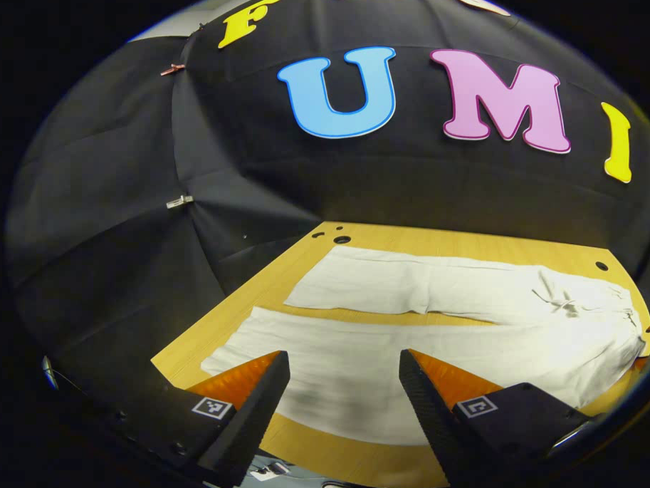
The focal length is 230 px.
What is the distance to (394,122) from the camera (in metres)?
0.438

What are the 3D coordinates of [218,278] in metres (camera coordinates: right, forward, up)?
(-0.462, 0.900, -0.165)

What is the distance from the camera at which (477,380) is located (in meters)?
0.076

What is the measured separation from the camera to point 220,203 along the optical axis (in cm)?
76.1

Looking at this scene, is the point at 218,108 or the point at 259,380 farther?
the point at 218,108

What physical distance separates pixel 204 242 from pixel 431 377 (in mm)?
908

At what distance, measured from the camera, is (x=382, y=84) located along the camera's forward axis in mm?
379

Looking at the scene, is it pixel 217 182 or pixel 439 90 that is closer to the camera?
pixel 439 90

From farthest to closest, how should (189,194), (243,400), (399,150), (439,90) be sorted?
(189,194) → (399,150) → (439,90) → (243,400)

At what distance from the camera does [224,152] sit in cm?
68.0

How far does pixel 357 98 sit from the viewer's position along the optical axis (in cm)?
42.7

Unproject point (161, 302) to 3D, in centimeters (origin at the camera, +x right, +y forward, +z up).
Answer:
(-61.4, 66.2, -23.4)

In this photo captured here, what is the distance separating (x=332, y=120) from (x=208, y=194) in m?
0.527

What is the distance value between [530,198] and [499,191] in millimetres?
92

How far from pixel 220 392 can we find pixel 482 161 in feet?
1.982

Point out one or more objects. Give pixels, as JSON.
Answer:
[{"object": "drawstring waist", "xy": [600, 305]}, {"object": "wooden counter", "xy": [401, 241]}, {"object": "white trousers", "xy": [451, 333]}]

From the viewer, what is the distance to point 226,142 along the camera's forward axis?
0.652m

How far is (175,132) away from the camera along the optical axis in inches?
23.69
